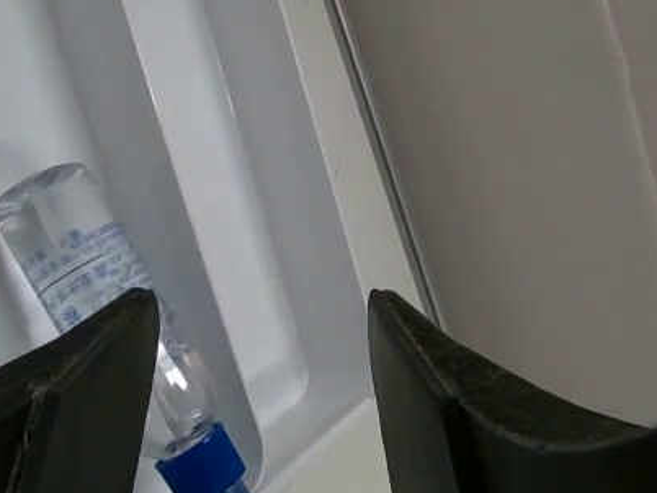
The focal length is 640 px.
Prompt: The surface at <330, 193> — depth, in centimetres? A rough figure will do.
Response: The depth is 29 cm.

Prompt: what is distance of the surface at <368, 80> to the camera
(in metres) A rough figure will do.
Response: 0.45 m or so.

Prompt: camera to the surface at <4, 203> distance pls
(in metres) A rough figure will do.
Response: About 0.18 m from the camera.

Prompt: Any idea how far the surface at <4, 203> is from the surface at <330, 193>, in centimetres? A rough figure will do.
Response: Close to 15 cm.

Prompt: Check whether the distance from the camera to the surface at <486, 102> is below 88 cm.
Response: yes

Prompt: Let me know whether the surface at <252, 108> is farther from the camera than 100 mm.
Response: yes

